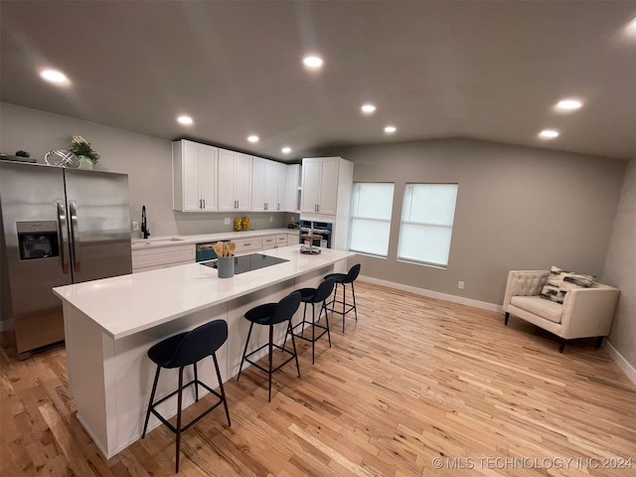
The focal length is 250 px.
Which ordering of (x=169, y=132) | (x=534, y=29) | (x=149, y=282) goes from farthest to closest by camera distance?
(x=169, y=132), (x=149, y=282), (x=534, y=29)

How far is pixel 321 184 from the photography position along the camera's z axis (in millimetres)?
5016

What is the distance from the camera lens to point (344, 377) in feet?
8.00

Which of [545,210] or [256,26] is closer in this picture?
[256,26]

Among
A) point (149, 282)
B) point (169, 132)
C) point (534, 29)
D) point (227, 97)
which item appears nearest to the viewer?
point (534, 29)

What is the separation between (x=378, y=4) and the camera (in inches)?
53.1

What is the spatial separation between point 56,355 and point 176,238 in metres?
1.92

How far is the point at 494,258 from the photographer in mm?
4117

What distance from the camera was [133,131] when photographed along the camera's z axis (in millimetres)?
3664

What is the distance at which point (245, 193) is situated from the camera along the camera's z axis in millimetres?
5043

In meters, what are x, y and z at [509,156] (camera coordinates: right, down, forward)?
(2.93, -1.26, 3.90)

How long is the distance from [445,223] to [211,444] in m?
4.45

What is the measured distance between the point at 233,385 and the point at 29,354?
2.07 meters

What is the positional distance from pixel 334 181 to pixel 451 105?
242 cm

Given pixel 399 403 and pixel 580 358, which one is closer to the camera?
pixel 399 403

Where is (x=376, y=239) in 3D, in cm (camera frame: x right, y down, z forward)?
(121, 3, 527)

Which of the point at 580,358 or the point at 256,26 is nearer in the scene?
the point at 256,26

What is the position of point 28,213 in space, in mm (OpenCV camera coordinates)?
(-2655, -232, 2328)

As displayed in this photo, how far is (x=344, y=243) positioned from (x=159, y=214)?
338 centimetres

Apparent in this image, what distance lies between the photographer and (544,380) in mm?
2584

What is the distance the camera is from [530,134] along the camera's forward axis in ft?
10.6

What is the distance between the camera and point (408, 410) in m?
2.08

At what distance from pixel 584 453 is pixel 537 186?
334cm
